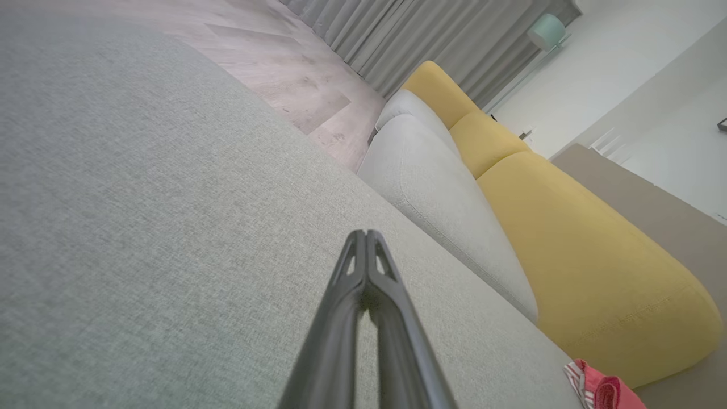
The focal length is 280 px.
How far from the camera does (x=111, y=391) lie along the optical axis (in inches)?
3.90

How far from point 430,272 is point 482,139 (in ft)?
6.042

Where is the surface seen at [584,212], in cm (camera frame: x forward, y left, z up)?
(90.6, -74.1, 1.5)

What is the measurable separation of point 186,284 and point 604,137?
2.091m

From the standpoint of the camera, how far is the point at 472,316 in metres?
0.322

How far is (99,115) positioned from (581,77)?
109.68 inches

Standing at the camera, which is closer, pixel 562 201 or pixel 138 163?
pixel 138 163

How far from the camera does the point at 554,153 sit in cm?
171.5

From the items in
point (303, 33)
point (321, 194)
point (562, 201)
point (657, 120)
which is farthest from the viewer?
point (303, 33)

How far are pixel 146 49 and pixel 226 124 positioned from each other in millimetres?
119

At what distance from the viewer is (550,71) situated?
2.513 m

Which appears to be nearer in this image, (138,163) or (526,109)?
(138,163)

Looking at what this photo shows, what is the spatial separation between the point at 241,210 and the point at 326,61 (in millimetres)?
2824

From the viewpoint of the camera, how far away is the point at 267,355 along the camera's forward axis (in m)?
0.145

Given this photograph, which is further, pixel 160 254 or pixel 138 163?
pixel 138 163

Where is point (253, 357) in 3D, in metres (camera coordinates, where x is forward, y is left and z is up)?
(0.140, 0.056, -0.072)

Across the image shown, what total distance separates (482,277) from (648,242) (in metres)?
0.514

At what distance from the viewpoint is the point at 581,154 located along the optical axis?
1.548m

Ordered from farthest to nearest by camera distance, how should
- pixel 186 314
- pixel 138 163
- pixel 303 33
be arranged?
pixel 303 33 > pixel 138 163 > pixel 186 314

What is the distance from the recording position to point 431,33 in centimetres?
306.5

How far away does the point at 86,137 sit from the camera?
0.513 ft

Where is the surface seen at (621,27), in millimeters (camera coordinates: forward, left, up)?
(2018, -2005, 1470)

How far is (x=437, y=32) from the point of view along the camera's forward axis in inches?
120.21
